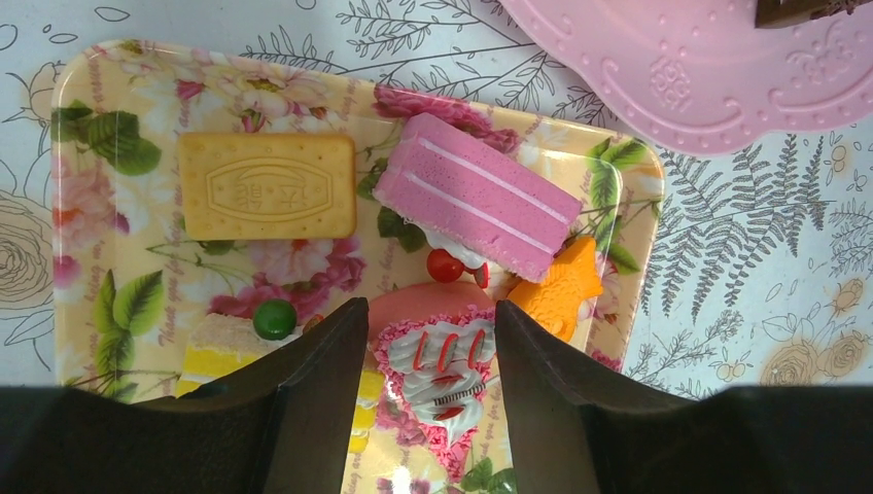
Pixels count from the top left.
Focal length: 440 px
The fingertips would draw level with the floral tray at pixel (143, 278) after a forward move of 1 centimeter.
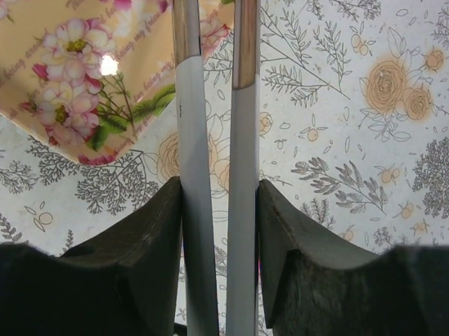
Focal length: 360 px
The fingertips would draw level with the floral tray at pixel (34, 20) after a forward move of 8 centimeters.
